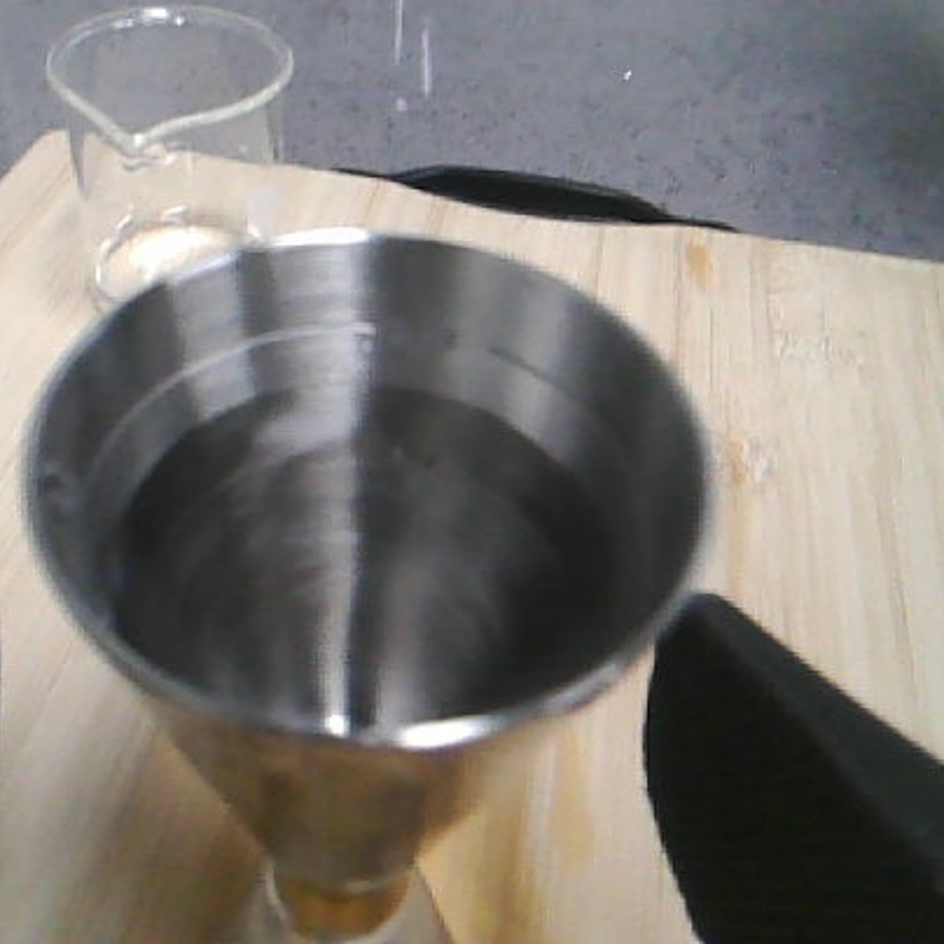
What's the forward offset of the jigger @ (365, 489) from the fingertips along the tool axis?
1.1 centimeters
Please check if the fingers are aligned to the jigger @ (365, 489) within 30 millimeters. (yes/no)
yes
